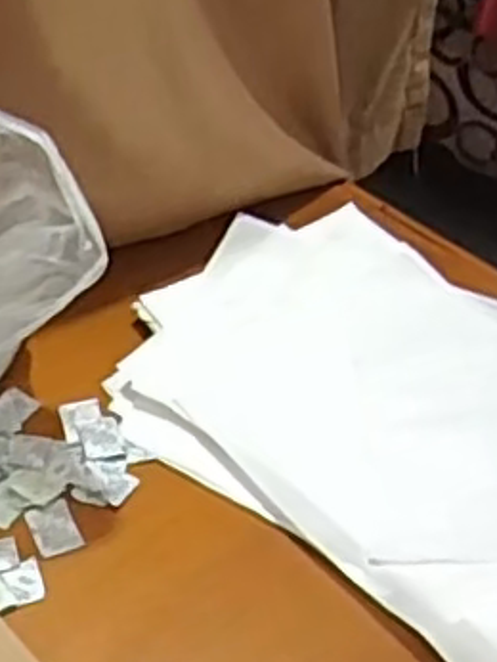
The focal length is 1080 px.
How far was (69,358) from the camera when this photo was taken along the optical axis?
79.8cm

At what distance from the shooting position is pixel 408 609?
2.121 feet

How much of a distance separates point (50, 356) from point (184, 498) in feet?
0.529

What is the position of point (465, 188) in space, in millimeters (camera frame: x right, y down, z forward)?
(392, -255, 2025)

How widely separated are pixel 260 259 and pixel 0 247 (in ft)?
0.967

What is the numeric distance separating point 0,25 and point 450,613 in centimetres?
44.3

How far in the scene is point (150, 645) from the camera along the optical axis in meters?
0.652

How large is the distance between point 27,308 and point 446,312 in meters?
0.379

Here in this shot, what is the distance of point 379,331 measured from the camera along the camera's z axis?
84.0cm

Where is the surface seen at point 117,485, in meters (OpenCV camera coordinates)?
(-0.089, 0.105, 0.724)

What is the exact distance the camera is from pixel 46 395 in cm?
77.9

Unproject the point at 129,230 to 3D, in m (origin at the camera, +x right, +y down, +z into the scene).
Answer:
(-0.091, -0.075, 0.818)

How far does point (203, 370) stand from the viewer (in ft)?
2.572

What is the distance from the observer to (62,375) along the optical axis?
0.789m

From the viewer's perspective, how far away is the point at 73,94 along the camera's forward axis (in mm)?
724

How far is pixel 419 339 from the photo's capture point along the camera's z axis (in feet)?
2.753

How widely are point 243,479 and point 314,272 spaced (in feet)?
0.687
